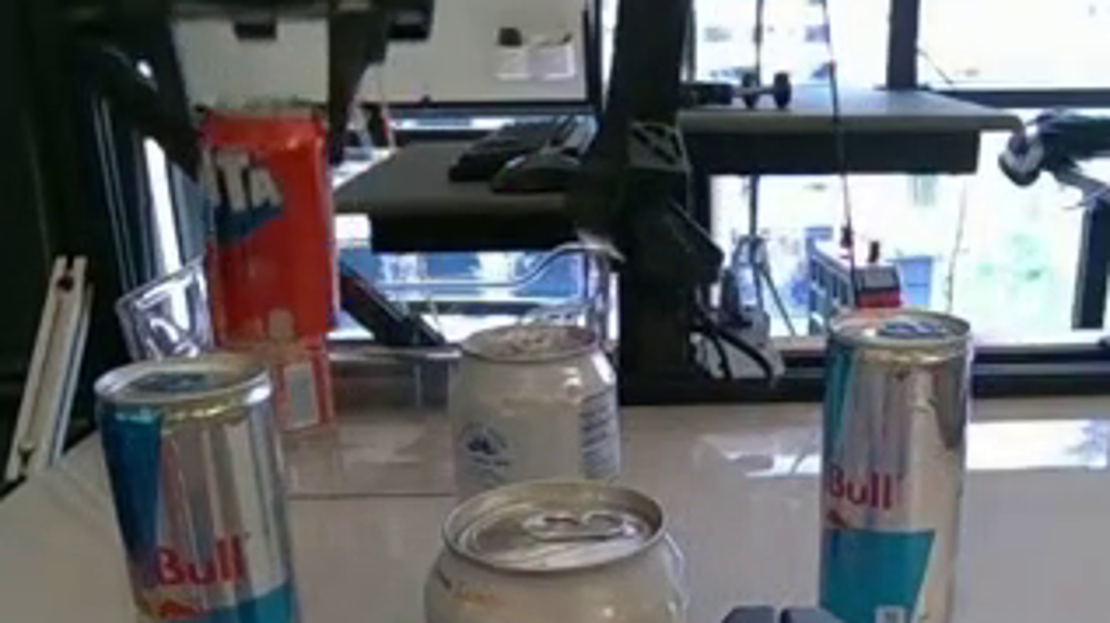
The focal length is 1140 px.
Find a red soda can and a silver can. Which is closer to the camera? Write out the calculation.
Red soda can: at (267, 180), depth ≈ 57.8 cm
Silver can: at (898, 351), depth ≈ 38.8 cm
Comparison: 38.8 < 57.8
Closer to the camera: silver can
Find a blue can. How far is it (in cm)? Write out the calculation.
Pixel: (190, 439)
Opposite edges: (127, 567), (290, 547)
Size in pixels = √((290 - 127)² + (567 - 547)²) = 164 px
Real size ≈ 4.8 cm
Distance from the camera = focal length · real size / size in pixels = 1140 · 4.8 / 164 = 33.4 cm
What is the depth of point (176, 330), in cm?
74.3
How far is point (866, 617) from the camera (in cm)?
42.6
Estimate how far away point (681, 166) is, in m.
0.72
